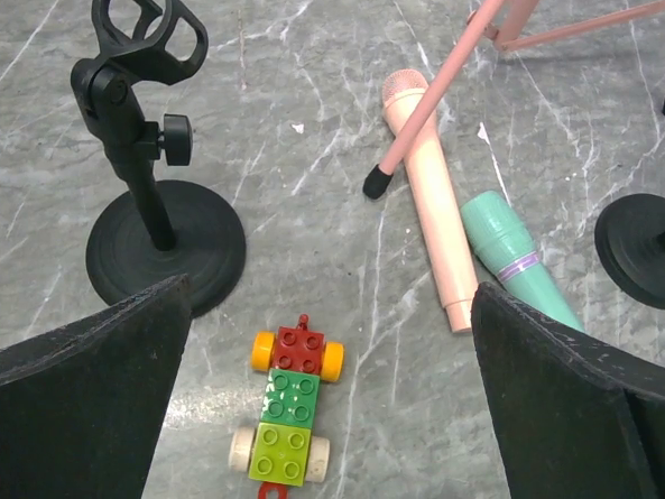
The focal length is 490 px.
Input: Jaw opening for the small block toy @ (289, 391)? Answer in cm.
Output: The small block toy @ (289, 391): about 3.1 centimeters.
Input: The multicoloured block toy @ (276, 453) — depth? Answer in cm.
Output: The multicoloured block toy @ (276, 453) sits about 28.3 centimeters away.
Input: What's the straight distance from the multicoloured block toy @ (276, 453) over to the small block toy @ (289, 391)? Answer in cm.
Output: About 3.6 centimeters apart.
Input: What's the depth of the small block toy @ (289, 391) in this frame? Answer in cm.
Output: Roughly 29.9 centimeters from the viewpoint.
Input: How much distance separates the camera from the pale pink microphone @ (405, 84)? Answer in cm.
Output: Its depth is about 42.0 centimeters.
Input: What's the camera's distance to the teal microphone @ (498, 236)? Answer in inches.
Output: 14.9 inches, roughly.
